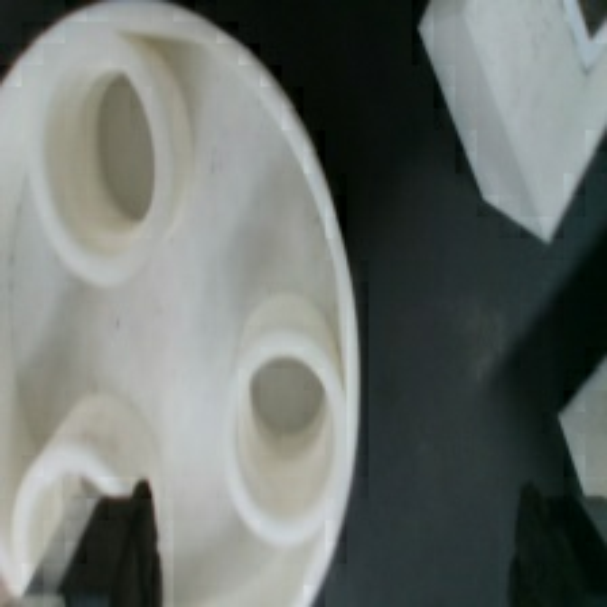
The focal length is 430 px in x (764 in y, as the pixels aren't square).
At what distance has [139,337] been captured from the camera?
12.8 cm

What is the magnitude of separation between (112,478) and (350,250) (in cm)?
7.5

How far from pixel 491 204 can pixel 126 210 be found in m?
0.11

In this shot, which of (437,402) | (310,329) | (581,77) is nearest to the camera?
(581,77)

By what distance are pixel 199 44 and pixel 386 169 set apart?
5.7 cm

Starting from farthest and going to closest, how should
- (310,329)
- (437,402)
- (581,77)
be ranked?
(437,402) → (310,329) → (581,77)

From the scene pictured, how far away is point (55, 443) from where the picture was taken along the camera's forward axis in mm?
111

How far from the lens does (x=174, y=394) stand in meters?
0.13

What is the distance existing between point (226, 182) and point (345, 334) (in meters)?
0.04

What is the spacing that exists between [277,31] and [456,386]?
8.4 cm

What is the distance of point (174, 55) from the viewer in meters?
0.12

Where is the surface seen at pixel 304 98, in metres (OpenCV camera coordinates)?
(-0.001, -0.033, 0.125)

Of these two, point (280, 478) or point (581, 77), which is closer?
point (581, 77)

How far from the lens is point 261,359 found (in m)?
0.11

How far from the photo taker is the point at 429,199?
0.13 metres

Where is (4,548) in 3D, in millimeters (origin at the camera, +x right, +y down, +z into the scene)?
(-84, 39, 118)

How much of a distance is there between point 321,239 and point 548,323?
2.94 inches

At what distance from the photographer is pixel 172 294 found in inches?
5.08

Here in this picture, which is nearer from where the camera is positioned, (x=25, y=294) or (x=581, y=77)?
(x=581, y=77)

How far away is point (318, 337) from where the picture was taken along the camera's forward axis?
111 millimetres

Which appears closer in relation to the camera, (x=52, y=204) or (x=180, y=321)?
(x=52, y=204)

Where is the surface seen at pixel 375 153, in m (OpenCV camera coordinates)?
(0.020, -0.025, 0.128)

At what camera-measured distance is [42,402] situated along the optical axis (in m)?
0.13
